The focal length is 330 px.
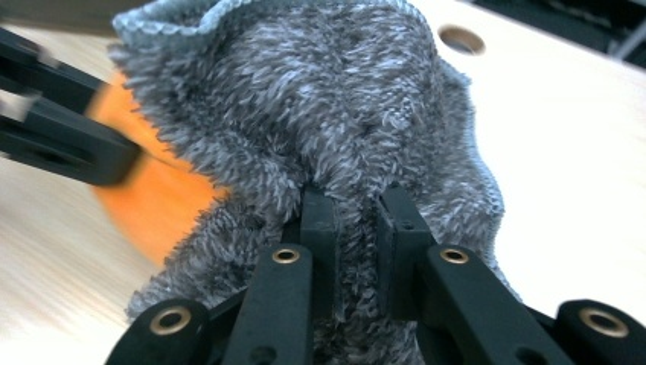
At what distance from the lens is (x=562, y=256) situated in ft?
0.706

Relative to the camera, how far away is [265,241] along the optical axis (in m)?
0.094

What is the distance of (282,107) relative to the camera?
9.0 cm

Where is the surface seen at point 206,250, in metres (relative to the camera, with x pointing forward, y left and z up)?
(0.095, 0.033, -0.020)

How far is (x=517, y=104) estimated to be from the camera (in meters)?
0.300

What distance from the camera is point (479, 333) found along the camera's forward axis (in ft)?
0.162

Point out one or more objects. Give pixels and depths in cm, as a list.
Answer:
- fuzzy grey cloth [320,99]: 9.2 cm

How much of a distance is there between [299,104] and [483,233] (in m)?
0.074

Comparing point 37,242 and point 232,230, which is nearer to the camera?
point 232,230

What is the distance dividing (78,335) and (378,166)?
16.4cm

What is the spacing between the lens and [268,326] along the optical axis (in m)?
0.052

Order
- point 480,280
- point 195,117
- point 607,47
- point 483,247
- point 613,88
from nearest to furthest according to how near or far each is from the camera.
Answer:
1. point 480,280
2. point 195,117
3. point 483,247
4. point 613,88
5. point 607,47

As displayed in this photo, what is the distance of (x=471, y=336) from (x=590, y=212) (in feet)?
0.840

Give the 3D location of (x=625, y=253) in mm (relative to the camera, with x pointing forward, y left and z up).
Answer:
(224, -206, -48)

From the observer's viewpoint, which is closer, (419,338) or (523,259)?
(419,338)

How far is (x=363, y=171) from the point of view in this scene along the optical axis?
94 mm

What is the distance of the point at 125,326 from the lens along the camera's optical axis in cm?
16.0

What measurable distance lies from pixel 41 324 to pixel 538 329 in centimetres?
20.2
